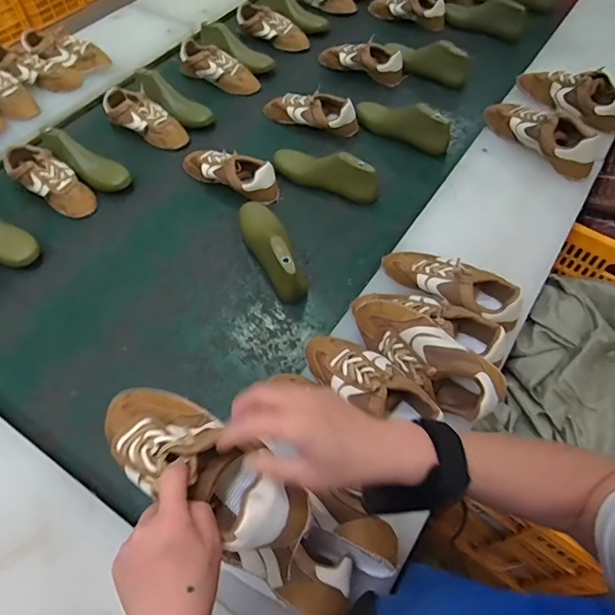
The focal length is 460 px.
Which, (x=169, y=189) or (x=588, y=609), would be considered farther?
(x=169, y=189)

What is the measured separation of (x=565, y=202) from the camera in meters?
0.904

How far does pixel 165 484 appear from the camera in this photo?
0.343m

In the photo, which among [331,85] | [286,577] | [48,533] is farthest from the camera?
[331,85]

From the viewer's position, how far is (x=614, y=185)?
3.701ft

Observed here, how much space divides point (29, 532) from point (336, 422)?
1.533ft

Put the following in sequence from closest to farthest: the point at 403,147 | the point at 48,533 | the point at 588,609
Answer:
the point at 588,609
the point at 48,533
the point at 403,147

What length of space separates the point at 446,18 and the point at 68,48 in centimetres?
100.6

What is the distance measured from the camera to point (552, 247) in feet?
2.857

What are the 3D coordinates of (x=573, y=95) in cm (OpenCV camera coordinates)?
(55.1, -43.7, 98.0)

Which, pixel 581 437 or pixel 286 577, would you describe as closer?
pixel 286 577

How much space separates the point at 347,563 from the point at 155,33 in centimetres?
144.5

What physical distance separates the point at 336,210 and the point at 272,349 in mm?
334

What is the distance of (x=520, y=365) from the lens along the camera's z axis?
31.02 inches

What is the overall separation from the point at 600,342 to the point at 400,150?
559 mm

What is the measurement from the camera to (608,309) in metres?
0.912

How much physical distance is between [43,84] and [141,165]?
0.332m

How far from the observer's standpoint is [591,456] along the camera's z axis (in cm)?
35.9

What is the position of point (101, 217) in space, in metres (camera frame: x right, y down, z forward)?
(-0.413, -0.180, 0.930)

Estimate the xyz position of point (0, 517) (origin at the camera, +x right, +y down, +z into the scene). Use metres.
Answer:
(-0.386, 0.264, 0.568)

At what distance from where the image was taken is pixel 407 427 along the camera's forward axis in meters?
0.357

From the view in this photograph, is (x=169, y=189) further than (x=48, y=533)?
Yes

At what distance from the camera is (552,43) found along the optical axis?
1.532 metres
